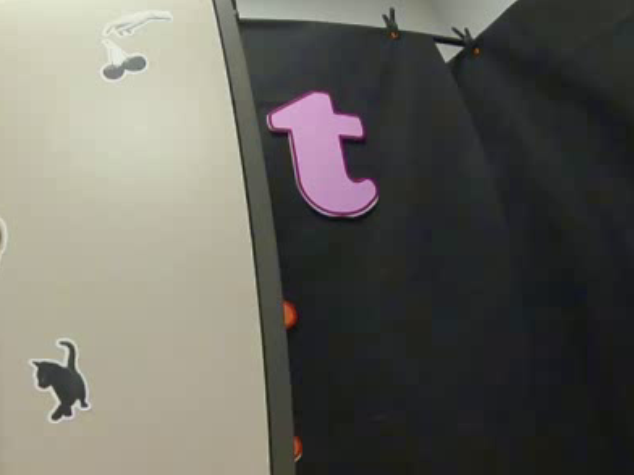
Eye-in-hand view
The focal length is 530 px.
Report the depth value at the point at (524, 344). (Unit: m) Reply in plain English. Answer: The distance between the lens and the point at (524, 344) is 0.856 m.
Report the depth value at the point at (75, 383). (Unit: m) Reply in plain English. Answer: The distance between the lens and the point at (75, 383) is 0.288 m.
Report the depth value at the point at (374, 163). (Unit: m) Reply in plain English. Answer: The distance between the lens and the point at (374, 163) is 0.928 m.
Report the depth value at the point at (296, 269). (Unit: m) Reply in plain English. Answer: The distance between the lens and the point at (296, 269) is 0.825 m.
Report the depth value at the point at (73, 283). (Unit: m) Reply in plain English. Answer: The distance between the lens and the point at (73, 283) is 0.310 m.
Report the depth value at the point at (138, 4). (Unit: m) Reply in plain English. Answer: The distance between the lens and the point at (138, 4) is 0.413 m.
